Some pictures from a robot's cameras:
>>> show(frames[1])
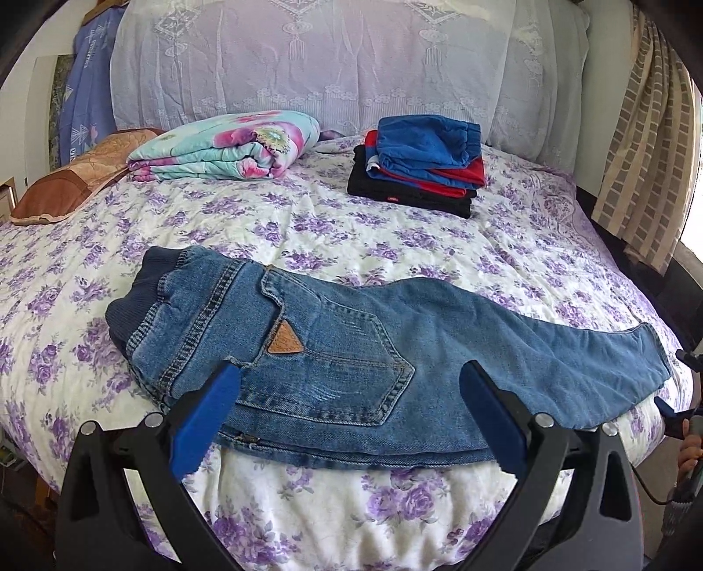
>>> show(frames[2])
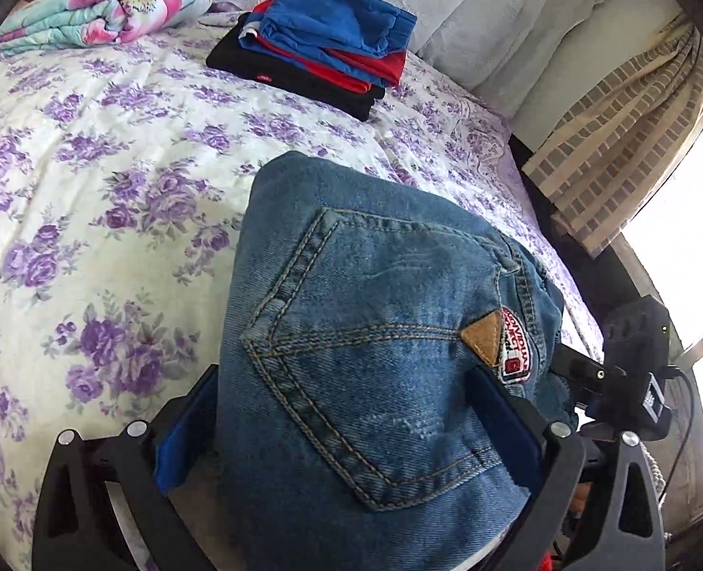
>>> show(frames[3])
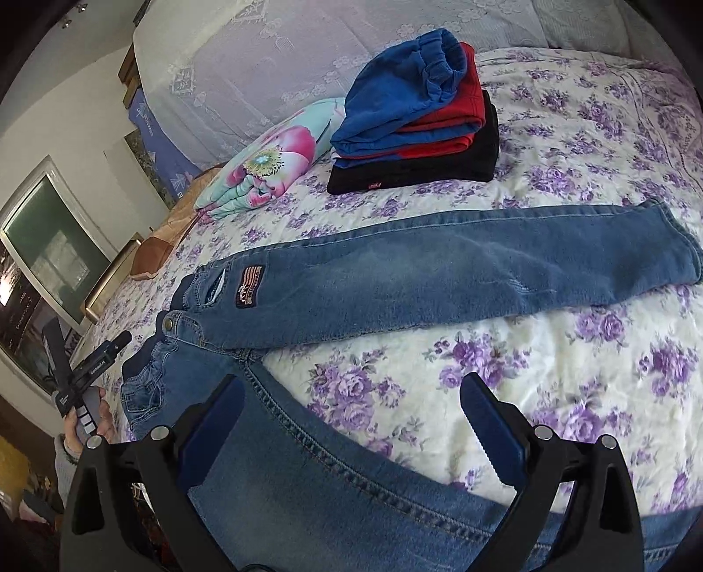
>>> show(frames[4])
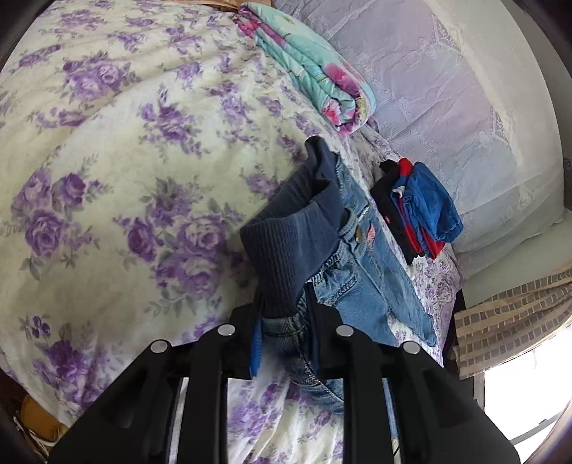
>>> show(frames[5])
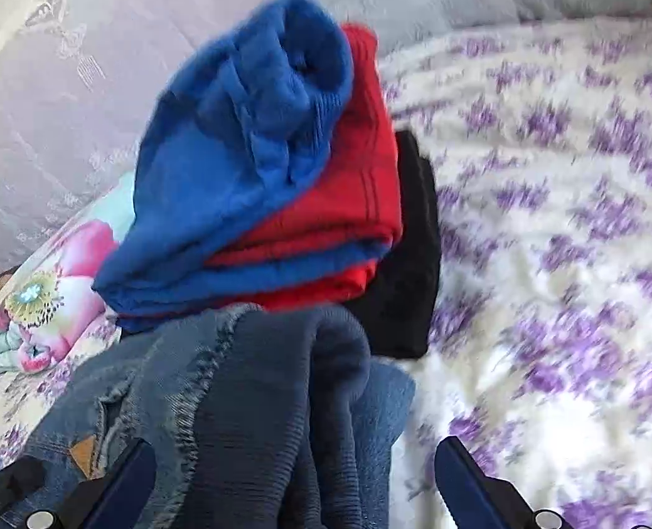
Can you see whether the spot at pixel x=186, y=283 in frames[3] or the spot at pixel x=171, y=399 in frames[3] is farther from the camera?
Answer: the spot at pixel x=186, y=283 in frames[3]
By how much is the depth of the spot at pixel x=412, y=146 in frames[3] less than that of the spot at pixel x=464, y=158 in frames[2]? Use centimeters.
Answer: 33.8 cm
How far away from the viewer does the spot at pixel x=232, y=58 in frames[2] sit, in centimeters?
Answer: approximately 28.4 cm
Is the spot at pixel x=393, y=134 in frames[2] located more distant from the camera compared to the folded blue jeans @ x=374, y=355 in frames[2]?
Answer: yes
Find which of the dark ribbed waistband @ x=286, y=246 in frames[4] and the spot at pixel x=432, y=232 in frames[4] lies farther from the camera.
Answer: the spot at pixel x=432, y=232 in frames[4]
